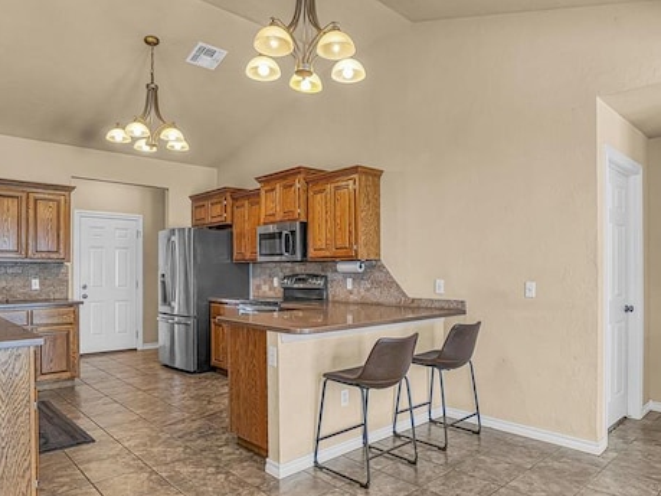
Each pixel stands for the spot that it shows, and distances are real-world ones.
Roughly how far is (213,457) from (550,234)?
2.88 m

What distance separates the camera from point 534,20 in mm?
3723

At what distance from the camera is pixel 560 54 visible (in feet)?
11.8

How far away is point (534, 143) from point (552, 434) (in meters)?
2.18

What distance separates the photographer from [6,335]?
103 inches

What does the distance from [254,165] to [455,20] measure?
3.28 m

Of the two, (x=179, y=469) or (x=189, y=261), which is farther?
(x=189, y=261)

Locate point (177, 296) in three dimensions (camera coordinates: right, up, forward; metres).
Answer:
(-1.88, -0.60, 6.12)

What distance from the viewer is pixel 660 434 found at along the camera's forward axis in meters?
3.73

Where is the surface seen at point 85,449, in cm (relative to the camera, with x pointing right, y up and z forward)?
(-174, -143, 351)

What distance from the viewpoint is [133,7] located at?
426 cm

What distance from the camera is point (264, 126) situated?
6.36m

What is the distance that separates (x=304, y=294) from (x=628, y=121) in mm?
3555

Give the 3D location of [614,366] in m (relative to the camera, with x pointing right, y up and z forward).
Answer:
(2.32, -0.97, 3.95)

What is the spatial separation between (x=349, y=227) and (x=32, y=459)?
3068mm

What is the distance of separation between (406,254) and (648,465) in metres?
2.39

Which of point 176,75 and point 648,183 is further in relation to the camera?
point 176,75

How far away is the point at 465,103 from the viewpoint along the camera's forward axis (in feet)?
13.7

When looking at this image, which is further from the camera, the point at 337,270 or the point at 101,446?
the point at 337,270

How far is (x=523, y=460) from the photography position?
10.7 feet

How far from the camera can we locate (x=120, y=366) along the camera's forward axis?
6.37m

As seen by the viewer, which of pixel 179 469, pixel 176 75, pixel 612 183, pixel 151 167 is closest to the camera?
pixel 179 469

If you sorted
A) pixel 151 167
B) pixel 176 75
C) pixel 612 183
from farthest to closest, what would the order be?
pixel 151 167, pixel 176 75, pixel 612 183
